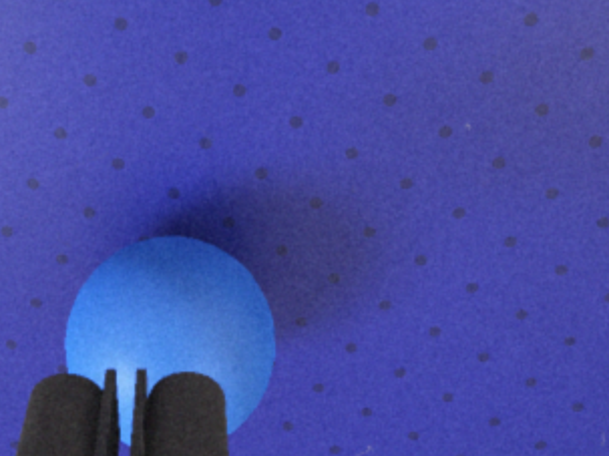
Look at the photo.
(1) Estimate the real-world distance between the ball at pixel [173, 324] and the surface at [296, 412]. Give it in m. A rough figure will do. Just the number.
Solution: 0.07
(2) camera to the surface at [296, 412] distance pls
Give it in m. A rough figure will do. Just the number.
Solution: 0.20
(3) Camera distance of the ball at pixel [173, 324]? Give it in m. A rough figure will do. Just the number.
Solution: 0.14
